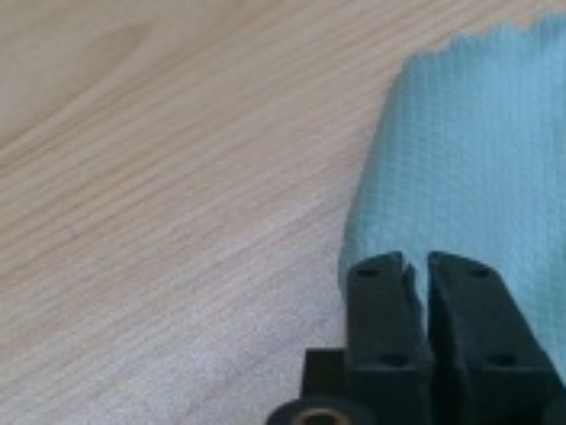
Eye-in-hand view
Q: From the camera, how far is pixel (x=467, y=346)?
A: 8 centimetres from the camera.
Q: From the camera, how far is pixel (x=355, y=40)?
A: 18 centimetres from the camera.
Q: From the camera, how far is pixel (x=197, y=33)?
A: 19 centimetres from the camera.
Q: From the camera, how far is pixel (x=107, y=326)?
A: 15 centimetres from the camera.
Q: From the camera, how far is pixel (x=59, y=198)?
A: 16 centimetres from the camera.
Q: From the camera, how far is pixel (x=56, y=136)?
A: 17 centimetres from the camera.
